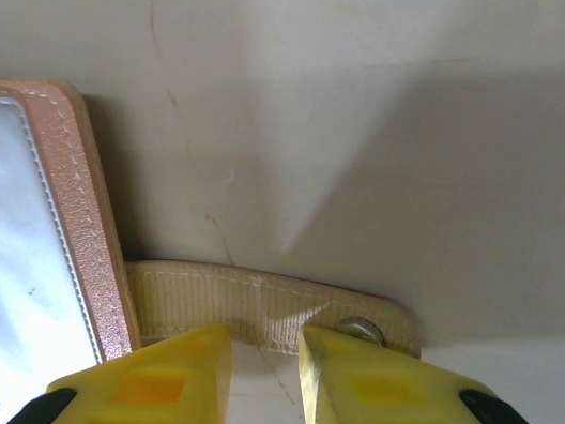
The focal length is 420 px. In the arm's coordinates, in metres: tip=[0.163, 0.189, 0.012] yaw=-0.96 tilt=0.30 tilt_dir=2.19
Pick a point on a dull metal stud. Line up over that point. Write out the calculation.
Dull metal stud: at (355, 330)
Going straight down, the gripper lands at: (268, 345)
Offset right in the picture ≈ 0.019 m
Offset up in the picture ≈ 0.013 m
Picture right, in the arm's axes = (cos(yaw), sin(yaw)) = (cos(-0.96), sin(-0.96)) = (0.574, -0.819)
Picture up, in the arm's axes = (-sin(yaw), cos(yaw)) = (0.819, 0.574)
Move = offset right × picture right + offset up × picture up = 0.019 × (0.574, -0.819) + 0.013 × (0.819, 0.574) = (0.022, -0.008) m
New position = tip + move = (0.163, 0.189) + (0.022, -0.008) = (0.185, 0.181) m
Length of the move = √(0.022² + (-0.008)²) = 0.023 m
Lined up before moving (within 0.02 m)? 0.023 ≥ 0.02, so no
